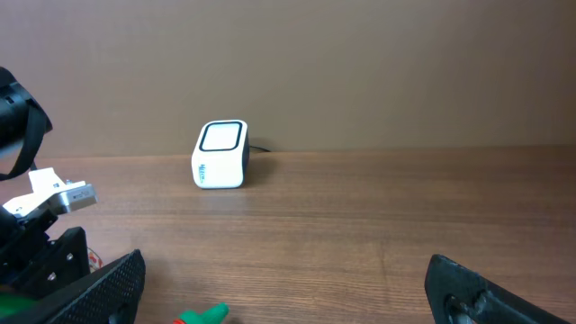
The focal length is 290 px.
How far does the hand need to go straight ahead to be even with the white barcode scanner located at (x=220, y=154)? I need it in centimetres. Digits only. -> 38.6
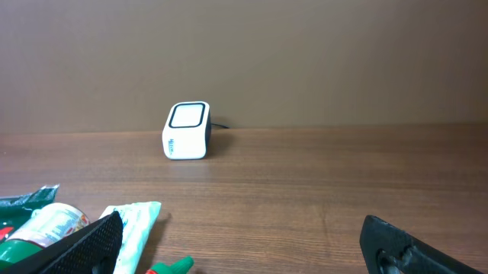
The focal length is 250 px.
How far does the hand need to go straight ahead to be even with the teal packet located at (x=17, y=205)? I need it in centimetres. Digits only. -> 22.2
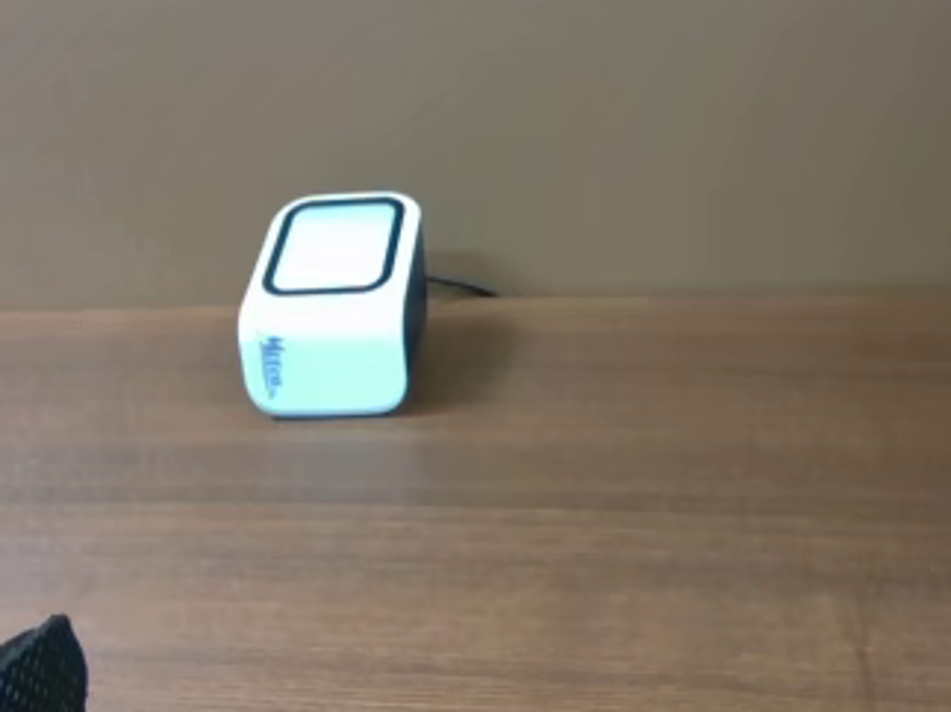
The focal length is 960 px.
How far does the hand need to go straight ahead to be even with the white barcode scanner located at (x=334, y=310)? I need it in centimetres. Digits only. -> 38.3
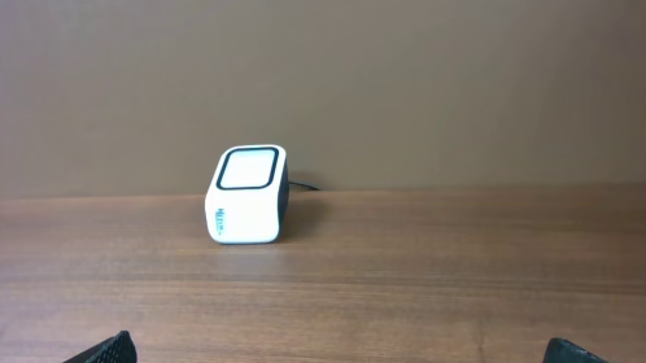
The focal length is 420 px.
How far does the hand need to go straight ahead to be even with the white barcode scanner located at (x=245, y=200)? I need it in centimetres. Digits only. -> 37.9
